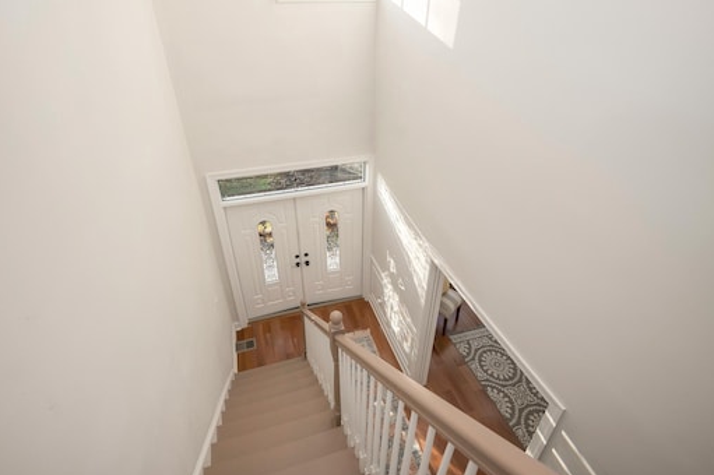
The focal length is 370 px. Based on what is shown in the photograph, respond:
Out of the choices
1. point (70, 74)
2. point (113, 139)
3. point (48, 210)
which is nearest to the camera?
point (48, 210)

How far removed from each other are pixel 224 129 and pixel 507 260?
2.75 m

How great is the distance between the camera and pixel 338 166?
4204 mm

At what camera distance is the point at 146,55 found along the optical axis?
7.87 feet

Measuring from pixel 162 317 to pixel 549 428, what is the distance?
88.5 inches

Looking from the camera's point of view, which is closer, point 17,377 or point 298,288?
point 17,377

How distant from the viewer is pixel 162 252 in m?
2.35

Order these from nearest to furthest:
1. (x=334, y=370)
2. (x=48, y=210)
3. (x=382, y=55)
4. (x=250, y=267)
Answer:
(x=48, y=210) → (x=334, y=370) → (x=382, y=55) → (x=250, y=267)

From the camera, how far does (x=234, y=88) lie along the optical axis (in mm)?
3238

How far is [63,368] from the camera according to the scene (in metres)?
1.19

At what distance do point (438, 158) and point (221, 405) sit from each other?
9.16ft

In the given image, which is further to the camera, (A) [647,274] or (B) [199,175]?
(B) [199,175]

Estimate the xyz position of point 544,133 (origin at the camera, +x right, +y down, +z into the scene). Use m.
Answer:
(0.83, -0.47, 1.65)

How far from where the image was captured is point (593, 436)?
1797 millimetres

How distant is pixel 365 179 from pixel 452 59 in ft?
7.25

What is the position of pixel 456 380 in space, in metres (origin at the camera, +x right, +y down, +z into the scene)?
(1.07, 1.56, 4.18)

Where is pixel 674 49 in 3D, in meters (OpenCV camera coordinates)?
(0.94, -0.56, 1.11)

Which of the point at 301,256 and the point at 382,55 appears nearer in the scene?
the point at 382,55

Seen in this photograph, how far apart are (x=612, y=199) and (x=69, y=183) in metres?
2.06

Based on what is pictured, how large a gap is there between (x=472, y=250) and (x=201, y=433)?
2.26 metres

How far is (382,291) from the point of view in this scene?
4.73m

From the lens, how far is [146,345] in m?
1.91

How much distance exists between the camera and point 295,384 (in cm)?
344
